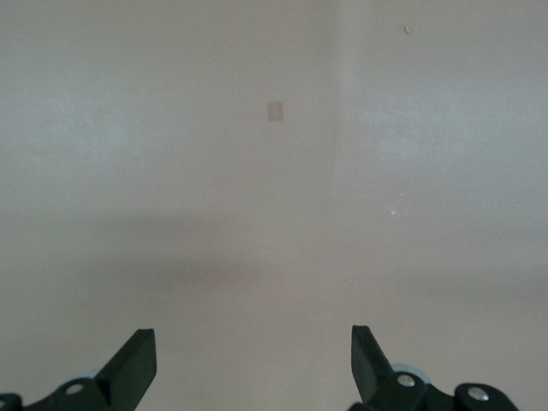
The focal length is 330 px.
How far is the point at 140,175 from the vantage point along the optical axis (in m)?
0.53

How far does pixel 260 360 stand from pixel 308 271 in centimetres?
18.0

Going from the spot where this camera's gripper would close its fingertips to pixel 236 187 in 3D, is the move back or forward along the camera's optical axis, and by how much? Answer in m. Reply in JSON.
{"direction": "forward", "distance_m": 0.361}

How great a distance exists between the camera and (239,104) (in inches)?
20.01

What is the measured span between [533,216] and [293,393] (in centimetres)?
48.7

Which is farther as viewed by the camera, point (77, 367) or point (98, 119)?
point (77, 367)

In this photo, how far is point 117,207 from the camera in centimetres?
53.8

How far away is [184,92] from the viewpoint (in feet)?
1.67

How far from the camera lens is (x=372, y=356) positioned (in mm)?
119

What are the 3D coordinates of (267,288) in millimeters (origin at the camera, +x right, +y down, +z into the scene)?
(-15, 131, 547)

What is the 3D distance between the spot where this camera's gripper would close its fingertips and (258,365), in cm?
45.2

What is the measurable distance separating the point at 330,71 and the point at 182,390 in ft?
1.92

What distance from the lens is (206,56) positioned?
0.50 m

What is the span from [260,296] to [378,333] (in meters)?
0.21

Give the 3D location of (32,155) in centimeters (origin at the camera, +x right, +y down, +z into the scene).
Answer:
(-39.5, -8.7, 53.0)

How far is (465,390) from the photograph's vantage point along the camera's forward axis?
9.7cm

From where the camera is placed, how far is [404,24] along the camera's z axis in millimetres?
483

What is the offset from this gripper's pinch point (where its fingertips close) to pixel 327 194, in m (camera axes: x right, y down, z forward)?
(0.090, -0.085, 0.357)

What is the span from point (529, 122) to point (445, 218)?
18.7 centimetres

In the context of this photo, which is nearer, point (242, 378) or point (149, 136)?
point (149, 136)

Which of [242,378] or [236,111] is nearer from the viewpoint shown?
[236,111]

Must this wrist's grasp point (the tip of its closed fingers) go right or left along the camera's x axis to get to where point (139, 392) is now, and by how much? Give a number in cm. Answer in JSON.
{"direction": "left", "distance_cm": 4.4}

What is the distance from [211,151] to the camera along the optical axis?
51.9 centimetres

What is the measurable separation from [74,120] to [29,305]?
12.87 inches

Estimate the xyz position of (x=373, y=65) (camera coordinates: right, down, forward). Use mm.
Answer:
(145, -214, 492)
